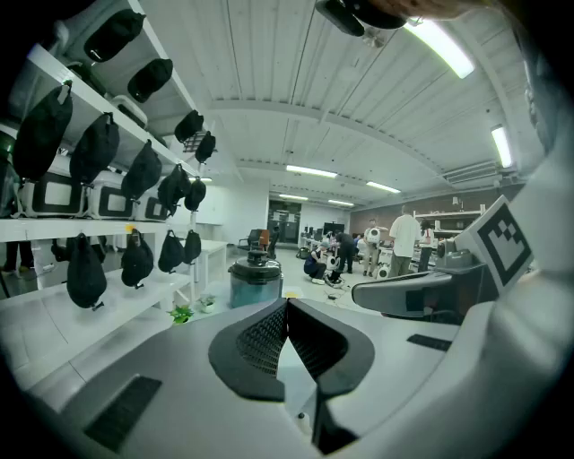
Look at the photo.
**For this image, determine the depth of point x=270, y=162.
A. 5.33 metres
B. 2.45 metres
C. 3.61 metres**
C

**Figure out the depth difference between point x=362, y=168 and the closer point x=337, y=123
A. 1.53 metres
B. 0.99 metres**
A

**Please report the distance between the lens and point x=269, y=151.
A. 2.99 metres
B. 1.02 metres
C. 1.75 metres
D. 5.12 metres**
A

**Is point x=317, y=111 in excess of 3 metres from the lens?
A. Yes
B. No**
B

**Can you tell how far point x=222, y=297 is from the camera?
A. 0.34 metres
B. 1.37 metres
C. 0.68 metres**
C

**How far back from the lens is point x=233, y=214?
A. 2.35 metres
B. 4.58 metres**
B

